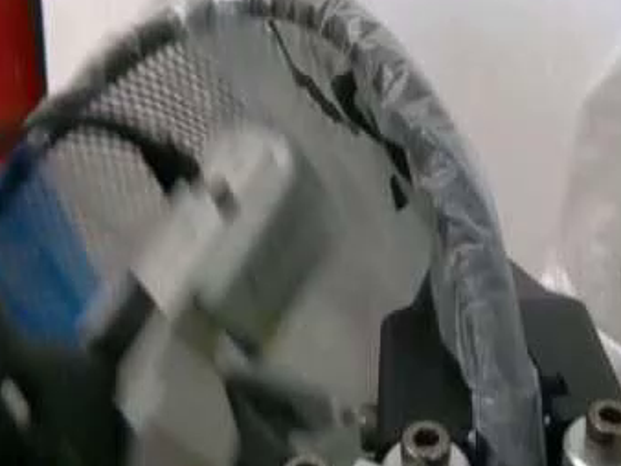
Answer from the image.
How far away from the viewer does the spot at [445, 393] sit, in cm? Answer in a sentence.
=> The camera is 9.9 cm from the spot at [445, 393].
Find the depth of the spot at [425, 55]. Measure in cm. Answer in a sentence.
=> It's about 43.8 cm away.
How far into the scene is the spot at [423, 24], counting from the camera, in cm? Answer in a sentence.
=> The depth is 43.5 cm.
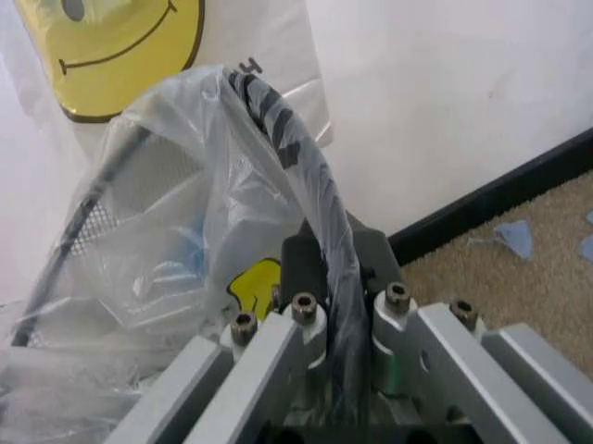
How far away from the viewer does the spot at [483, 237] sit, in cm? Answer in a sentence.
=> The camera is 44.3 cm from the spot at [483, 237].
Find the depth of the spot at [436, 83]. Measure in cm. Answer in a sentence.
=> It's about 35.0 cm away.
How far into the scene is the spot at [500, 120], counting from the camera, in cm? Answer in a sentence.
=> The depth is 38.6 cm.
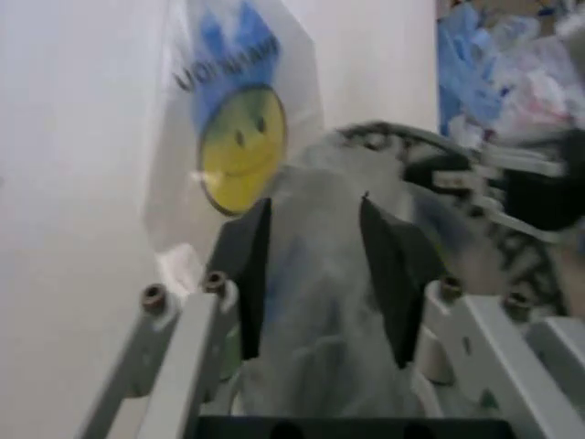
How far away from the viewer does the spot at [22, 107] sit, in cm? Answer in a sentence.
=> The camera is 26.0 cm from the spot at [22, 107].
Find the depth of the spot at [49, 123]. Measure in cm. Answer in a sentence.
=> It's about 27.3 cm away.
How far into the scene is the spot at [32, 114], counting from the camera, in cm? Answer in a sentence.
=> The depth is 26.5 cm.
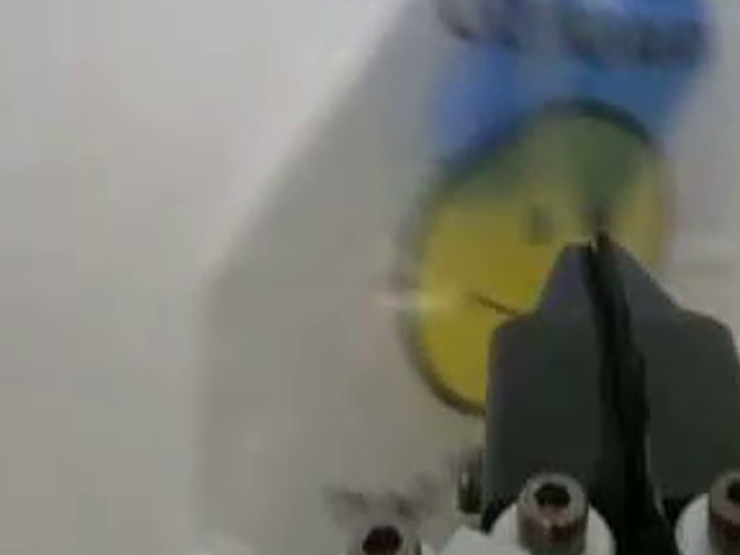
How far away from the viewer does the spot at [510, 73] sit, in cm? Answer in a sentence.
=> The camera is 33.9 cm from the spot at [510, 73].
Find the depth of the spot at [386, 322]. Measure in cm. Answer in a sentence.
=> It's about 35.4 cm away.
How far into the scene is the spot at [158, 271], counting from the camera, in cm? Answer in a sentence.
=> The depth is 32.8 cm.
